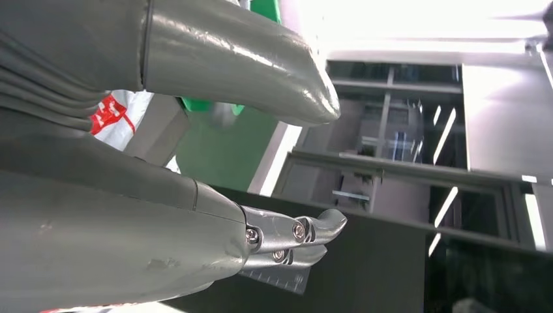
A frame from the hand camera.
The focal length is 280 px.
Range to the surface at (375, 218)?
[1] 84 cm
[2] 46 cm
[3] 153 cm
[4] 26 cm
4

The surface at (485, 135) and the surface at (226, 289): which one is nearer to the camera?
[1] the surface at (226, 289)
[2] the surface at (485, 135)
1

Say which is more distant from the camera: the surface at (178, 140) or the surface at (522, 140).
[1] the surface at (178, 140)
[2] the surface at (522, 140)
2

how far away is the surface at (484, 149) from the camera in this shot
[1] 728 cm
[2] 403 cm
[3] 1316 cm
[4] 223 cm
4

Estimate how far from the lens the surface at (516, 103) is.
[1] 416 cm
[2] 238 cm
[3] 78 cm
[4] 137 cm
2

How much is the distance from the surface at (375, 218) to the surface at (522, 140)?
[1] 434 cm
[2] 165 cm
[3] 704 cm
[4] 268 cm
4

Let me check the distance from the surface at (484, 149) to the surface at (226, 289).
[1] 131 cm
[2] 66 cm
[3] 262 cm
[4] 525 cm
3

